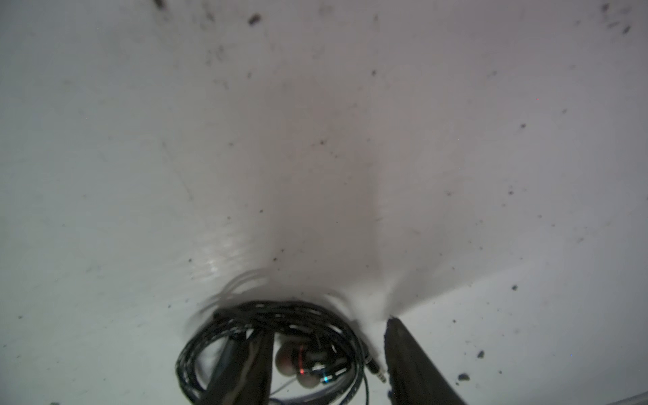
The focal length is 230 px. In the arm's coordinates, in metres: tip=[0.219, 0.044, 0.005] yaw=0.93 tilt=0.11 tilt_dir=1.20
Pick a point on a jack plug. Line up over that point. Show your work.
Jack plug: at (376, 370)
Where the gripper would land: (327, 330)
Error right in the picture ≈ 0.025 m
Error up in the picture ≈ -0.033 m
Picture right, in the arm's axes = (cos(yaw), sin(yaw)) = (cos(0.93), sin(0.93)) = (0.598, 0.802)
Picture up, in the arm's axes = (-sin(yaw), cos(yaw)) = (-0.802, 0.598)
Move = error right · picture right + error up · picture up = 0.025 · (0.598, 0.802) + (-0.033) · (-0.802, 0.598) = (0.041, 0.000) m
Target = tip + move = (0.219, 0.044) + (0.041, 0.000) = (0.260, 0.044) m
Length of the move = √(0.041² + 0.000²) = 0.041 m
Lined up already (within 0.02 m)? 0.041 ≥ 0.02, so no
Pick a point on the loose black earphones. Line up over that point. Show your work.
Loose black earphones: at (290, 359)
Where the gripper would land: (327, 330)
Error right in the picture ≈ -0.015 m
Error up in the picture ≈ -0.008 m
Picture right, in the arm's axes = (cos(yaw), sin(yaw)) = (cos(0.93), sin(0.93)) = (0.598, 0.802)
Picture up, in the arm's axes = (-sin(yaw), cos(yaw)) = (-0.802, 0.598)
Move = error right · picture right + error up · picture up = -0.015 · (0.598, 0.802) + (-0.008) · (-0.802, 0.598) = (-0.003, -0.017) m
Target = tip + move = (0.219, 0.044) + (-0.003, -0.017) = (0.216, 0.027) m
Length of the move = √((-0.003)² + (-0.017)²) = 0.017 m
Lined up already (within 0.02 m)? 0.017 < 0.02, so yes
